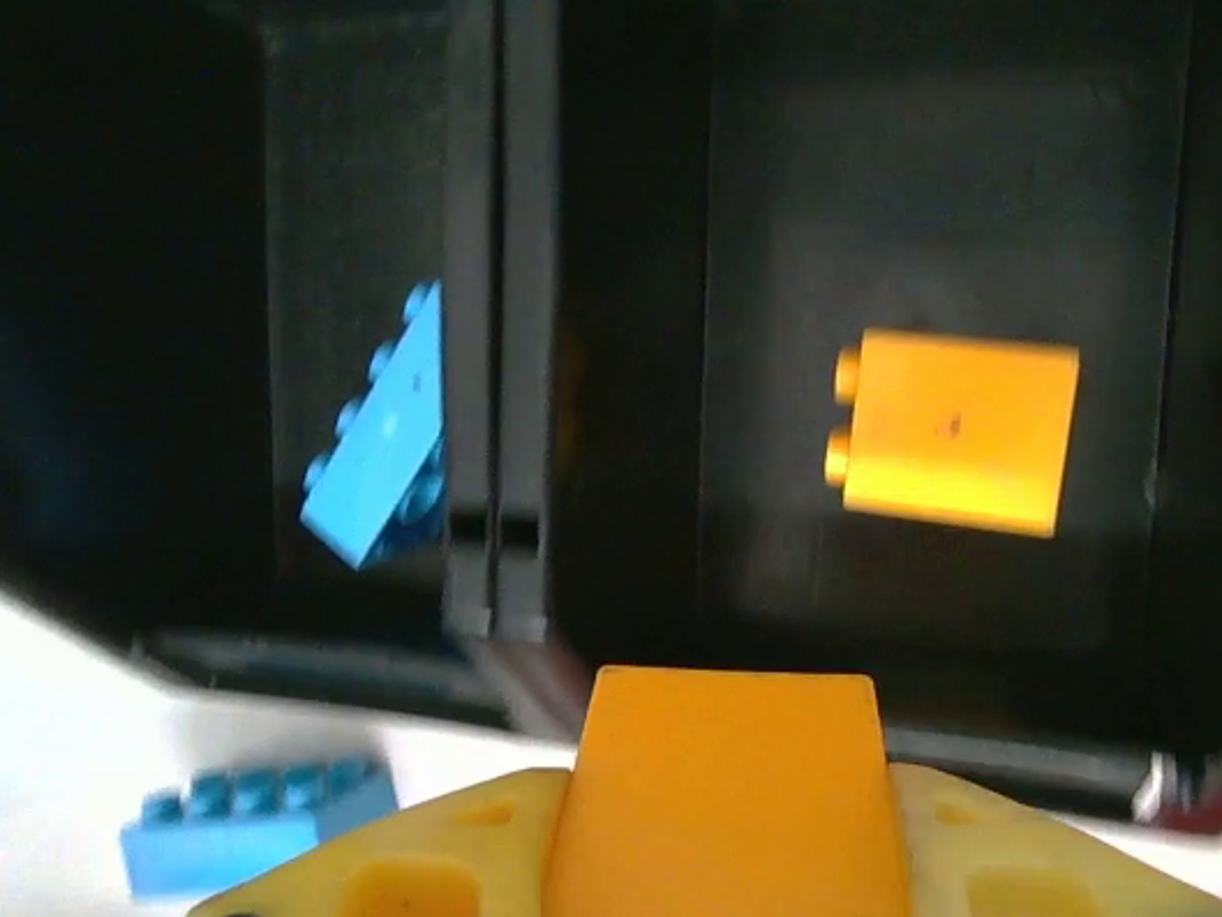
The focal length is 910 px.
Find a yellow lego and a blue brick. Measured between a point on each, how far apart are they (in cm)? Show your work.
Yellow lego: pixel (955, 437), depth: about 16.5 cm
Blue brick: pixel (199, 841), depth: about 22.9 cm
Offset in the image plane: about 20.1 cm
Depth offset = 22.9 - 16.5 = 6.4 cm
Straight-line distance = sqrt(offset in the image plane^2 + depth offset^2) = sqrt(20.1^2 + 6.4^2) = 21.1 cm
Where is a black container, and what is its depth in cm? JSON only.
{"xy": [1123, 153], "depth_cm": 17.9}
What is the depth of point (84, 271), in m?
0.194
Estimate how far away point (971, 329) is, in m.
0.190
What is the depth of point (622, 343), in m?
0.163
